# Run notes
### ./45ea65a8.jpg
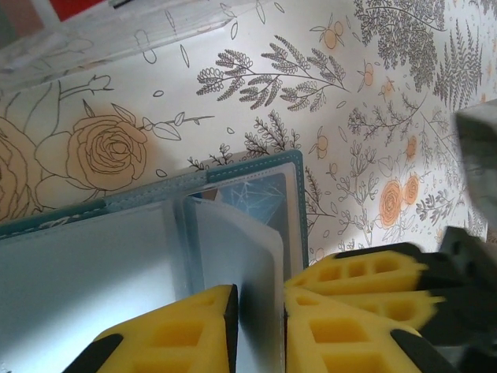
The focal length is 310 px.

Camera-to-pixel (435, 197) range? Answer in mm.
319
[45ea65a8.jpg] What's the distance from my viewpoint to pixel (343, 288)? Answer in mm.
125
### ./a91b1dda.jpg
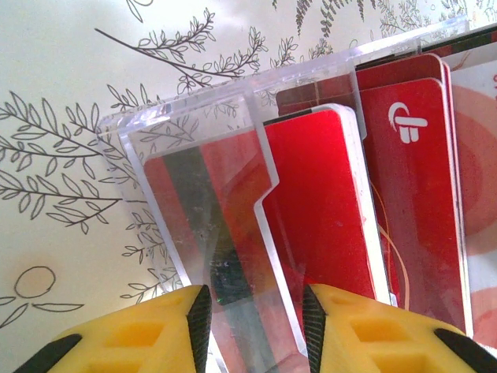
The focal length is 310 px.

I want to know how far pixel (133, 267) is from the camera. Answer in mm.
95
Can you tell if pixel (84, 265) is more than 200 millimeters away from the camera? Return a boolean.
false
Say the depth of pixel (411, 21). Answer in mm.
235
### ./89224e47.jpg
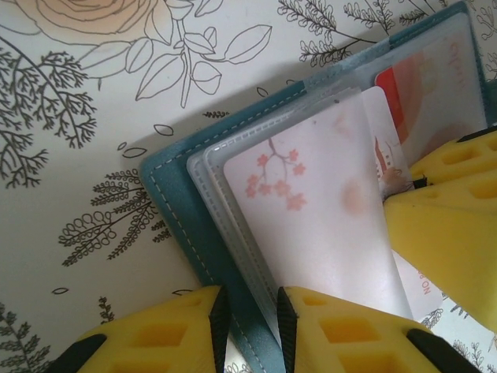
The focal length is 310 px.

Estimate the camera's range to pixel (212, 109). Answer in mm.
93
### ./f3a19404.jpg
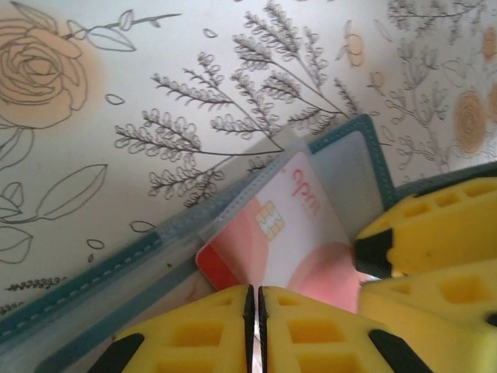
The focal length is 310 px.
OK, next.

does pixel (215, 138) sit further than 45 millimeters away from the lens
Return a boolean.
true
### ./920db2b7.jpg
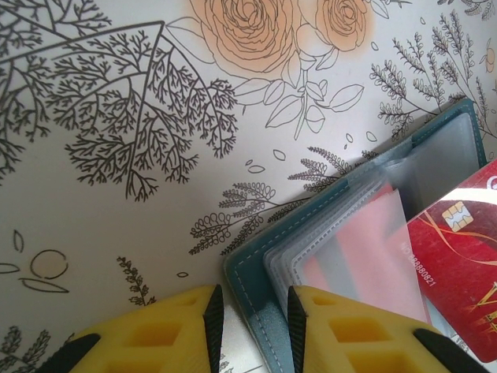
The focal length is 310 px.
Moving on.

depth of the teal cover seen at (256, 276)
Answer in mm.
98
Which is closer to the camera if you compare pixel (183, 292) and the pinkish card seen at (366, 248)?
pixel (183, 292)
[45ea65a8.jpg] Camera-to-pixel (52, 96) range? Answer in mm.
94
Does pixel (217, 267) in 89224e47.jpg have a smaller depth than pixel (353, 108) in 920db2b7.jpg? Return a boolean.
true
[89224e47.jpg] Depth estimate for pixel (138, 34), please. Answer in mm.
82
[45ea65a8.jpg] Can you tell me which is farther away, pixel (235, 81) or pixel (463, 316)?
pixel (235, 81)
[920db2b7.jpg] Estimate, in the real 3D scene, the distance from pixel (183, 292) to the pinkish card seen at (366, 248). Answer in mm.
63
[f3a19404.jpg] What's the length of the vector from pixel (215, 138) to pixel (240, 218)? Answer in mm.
28
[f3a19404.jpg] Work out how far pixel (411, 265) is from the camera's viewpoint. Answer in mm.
121
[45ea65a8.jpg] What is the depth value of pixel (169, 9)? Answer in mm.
114
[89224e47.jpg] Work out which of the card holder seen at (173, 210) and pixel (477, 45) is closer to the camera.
card holder seen at (173, 210)
